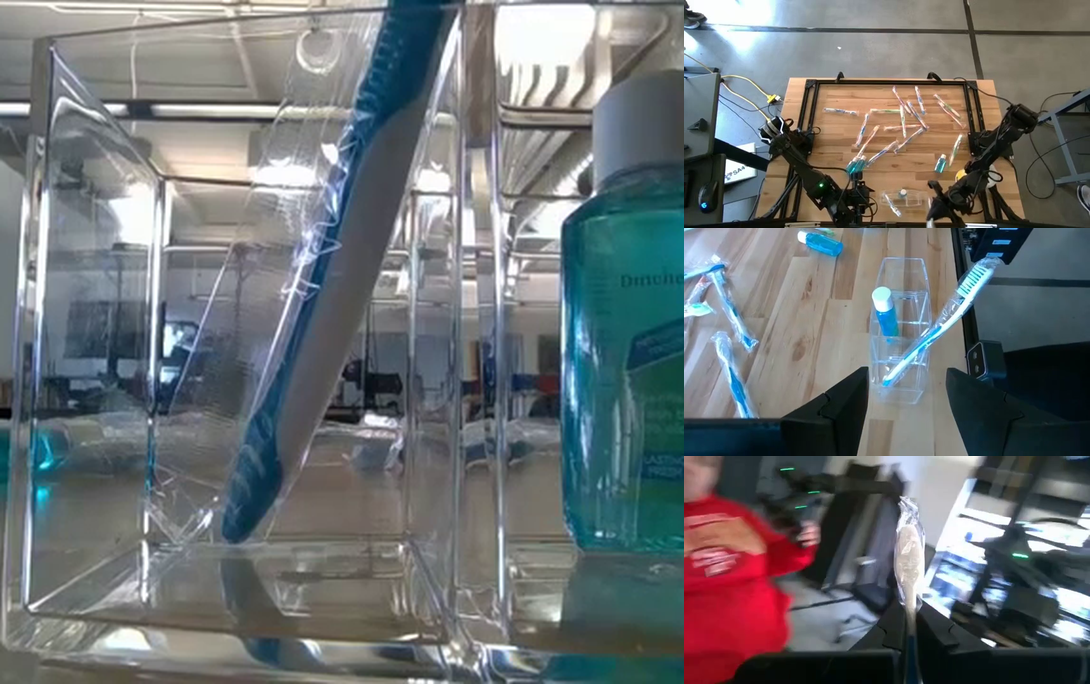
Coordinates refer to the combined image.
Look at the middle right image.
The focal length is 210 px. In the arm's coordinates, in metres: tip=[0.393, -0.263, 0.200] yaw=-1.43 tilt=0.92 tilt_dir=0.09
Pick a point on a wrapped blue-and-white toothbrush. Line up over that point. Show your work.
Wrapped blue-and-white toothbrush: pixel (938, 332)
Where the gripper would land: (887, 434)
Gap right in the image ~ 0.044 m
Gap up in the image ~ 0.079 m
Image right, in the arm's axes = (cos(yaw), sin(yaw)) = (cos(-1.43), sin(-1.43)) = (0.140, -0.990)
Image up, in the arm's axes = (-sin(yaw), cos(yaw)) = (0.990, 0.140)
Move = gap right * image right + gap up * image up = 0.044 * (0.140, -0.990) + 0.079 * (0.990, 0.140) = (0.084, -0.032) m
Goal = tip + move = (0.393, -0.263) + (0.084, -0.032) = (0.477, -0.295) m
Length of the move = sqrt(0.084**2 + (-0.032)**2) = 0.090 m
Already lined up (within 0.02 m)? 0.090 >= 0.02, so no
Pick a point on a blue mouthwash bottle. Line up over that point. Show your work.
Blue mouthwash bottle: pixel (886, 313)
Where the gripper would land: (887, 434)
Gap right in the image ~ -0.007 m
Gap up in the image ~ 0.120 m
Image right, in the arm's axes = (cos(yaw), sin(yaw)) = (cos(-1.43), sin(-1.43)) = (0.140, -0.990)
Image up, in the arm's axes = (-sin(yaw), cos(yaw)) = (0.990, 0.140)
Move = gap right * image right + gap up * image up = -0.007 * (0.140, -0.990) + 0.120 * (0.990, 0.140) = (0.118, 0.024) m
Goal = tip + move = (0.393, -0.263) + (0.118, 0.024) = (0.511, -0.239) m
Length of the move = sqrt(0.118**2 + 0.024**2) = 0.120 m
Already lined up (within 0.02 m)? 0.120 >= 0.02, so no
